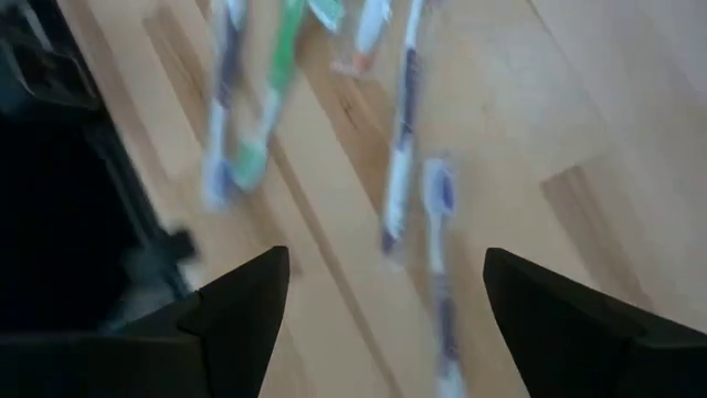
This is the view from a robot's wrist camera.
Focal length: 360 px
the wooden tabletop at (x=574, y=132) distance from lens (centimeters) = 19.3
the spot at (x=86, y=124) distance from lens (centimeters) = 25.2
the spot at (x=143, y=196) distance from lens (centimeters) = 24.9
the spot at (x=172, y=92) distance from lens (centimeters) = 24.3
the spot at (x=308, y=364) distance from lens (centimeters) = 22.7
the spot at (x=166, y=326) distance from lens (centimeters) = 6.0
